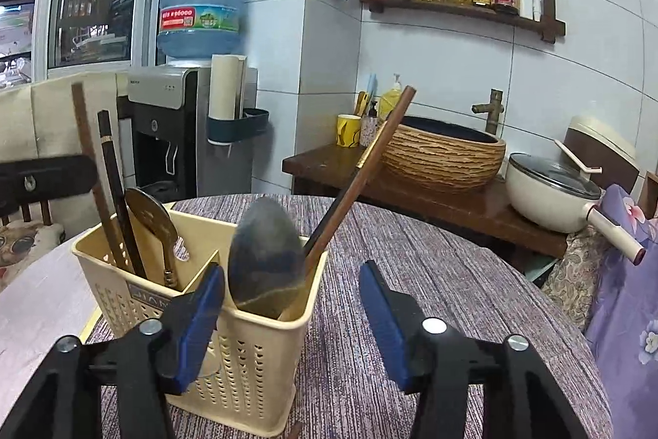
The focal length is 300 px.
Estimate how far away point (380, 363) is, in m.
0.25
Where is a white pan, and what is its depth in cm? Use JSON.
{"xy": [545, 202], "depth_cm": 47.6}
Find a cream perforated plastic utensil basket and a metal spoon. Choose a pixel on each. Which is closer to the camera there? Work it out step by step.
Cream perforated plastic utensil basket: at (244, 388), depth ~ 15.1 cm
Metal spoon: at (266, 275), depth ~ 13.0 cm
Depths: 13.0 < 15.1
Closer: metal spoon
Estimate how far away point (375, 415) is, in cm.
19.6
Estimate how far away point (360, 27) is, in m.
1.03
